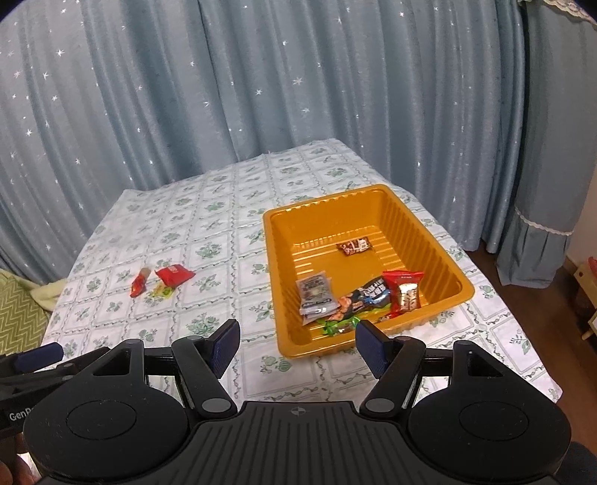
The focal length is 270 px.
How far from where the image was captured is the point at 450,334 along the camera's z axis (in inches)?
11.57

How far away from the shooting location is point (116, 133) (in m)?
0.74

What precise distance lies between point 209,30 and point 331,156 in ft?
1.81

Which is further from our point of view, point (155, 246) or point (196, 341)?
point (155, 246)

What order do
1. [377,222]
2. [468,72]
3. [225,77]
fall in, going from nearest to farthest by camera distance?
[377,222]
[225,77]
[468,72]

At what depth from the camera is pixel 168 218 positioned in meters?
0.66

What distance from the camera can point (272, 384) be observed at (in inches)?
11.79

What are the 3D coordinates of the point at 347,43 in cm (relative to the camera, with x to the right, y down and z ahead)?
(17.1, -73.5, 74.0)

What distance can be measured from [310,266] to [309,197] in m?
0.21

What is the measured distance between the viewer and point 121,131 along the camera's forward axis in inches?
29.58

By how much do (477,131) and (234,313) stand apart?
124.7 centimetres

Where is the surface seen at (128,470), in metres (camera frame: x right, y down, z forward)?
(-0.030, 0.038, 0.032)

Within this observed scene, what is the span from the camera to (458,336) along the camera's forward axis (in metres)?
0.29

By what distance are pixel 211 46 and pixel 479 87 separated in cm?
105.6

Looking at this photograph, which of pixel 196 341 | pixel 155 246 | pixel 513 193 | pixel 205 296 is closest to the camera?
pixel 196 341

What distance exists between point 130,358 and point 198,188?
777 mm

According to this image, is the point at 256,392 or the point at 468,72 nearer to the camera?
the point at 256,392

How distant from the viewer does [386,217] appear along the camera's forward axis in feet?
1.46

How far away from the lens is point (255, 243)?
51.0 cm

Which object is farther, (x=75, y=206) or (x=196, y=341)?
(x=75, y=206)

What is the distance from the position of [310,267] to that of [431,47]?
983mm

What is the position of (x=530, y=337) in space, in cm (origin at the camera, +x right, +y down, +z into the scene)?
(109.7, 37.4, 93.3)

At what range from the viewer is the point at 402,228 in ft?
1.31
